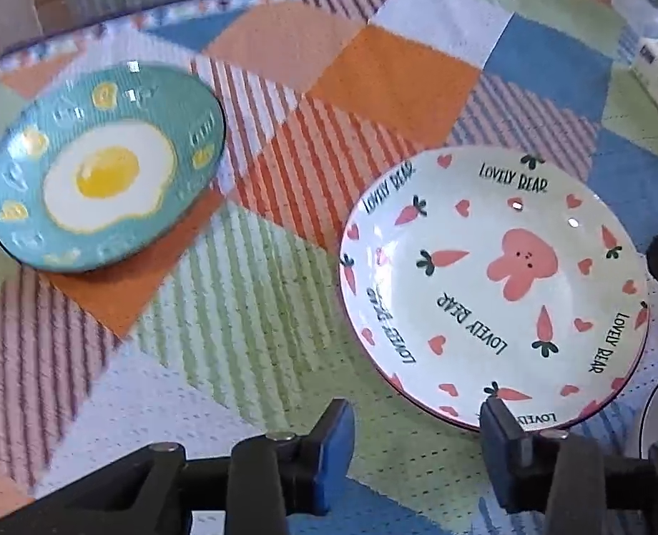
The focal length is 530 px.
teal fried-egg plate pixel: (108,168)
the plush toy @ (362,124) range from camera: plush toy not found
